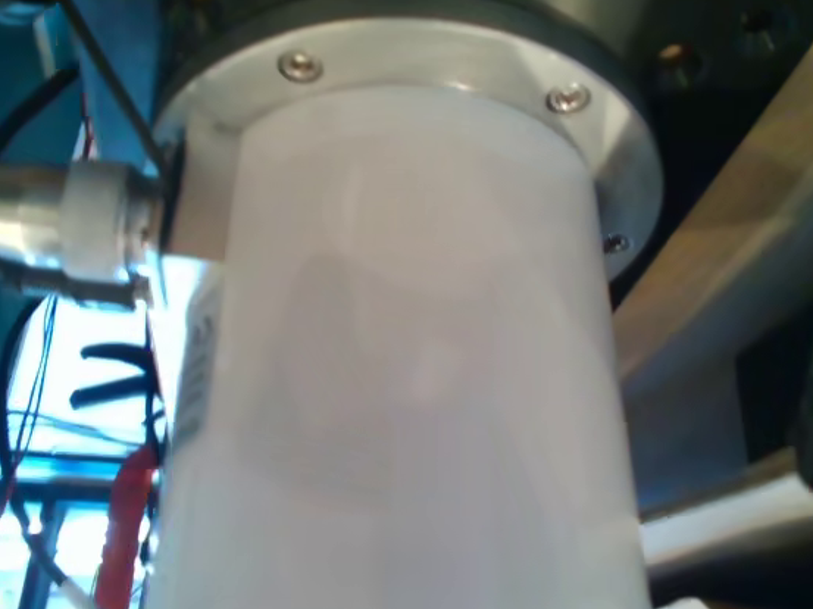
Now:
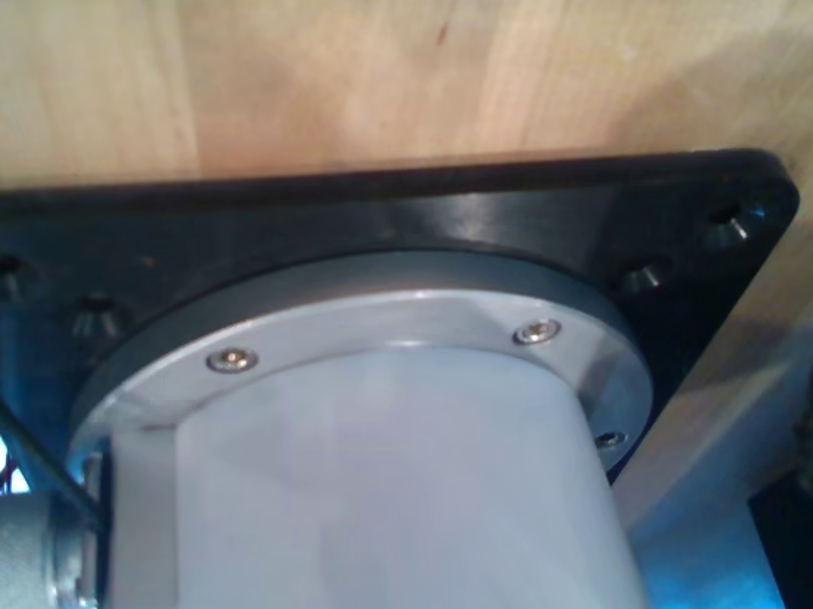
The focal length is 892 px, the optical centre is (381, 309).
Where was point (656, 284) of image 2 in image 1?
[685, 86]
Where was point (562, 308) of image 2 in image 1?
[594, 75]
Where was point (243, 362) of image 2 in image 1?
[309, 72]
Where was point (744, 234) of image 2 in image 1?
[772, 47]
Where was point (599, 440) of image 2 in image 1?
[607, 243]
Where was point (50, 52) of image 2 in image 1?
out of view
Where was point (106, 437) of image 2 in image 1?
[183, 127]
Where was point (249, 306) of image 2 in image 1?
[324, 16]
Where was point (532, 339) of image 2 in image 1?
[564, 107]
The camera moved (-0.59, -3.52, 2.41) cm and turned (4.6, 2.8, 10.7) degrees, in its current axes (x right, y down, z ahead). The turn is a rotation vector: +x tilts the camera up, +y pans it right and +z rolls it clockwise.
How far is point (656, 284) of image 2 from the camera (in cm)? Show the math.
Match in image 1: (685, 86)
Lens distortion: small
Corrected for the turn = (685, 86) rotated by (-4.6, -2.8, -10.7) degrees = (594, 116)
Disparity in y = 116 - 284 = -168 px
Pixels from centre = 116 - 309 = -193 px
Depth = (focal length * move down - pixels from centre * move ahead) / disparity = (892 * (-3.52) - (-193) * 2.41) / (-168) = (-3139.84 - (-465.13)) / (-168) = -2674.71 / (-168) = 15.9 cm
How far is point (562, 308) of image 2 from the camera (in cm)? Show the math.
Match in image 1: (594, 75)
Lens distortion: small
Corrected for the turn = (594, 75) rotated by (-4.6, -2.8, -10.7) degrees = (506, 121)
Disparity in y = 121 - 308 = -187 px
Pixels from centre = 121 - 309 = -188 px
Depth = (focal length * move down - pixels from centre * move ahead) / disparity = (892 * (-3.52) - (-188) * 2.41) / (-187) = (-3139.84 - (-453.08)) / (-187) = -2686.76 / (-187) = 14.4 cm
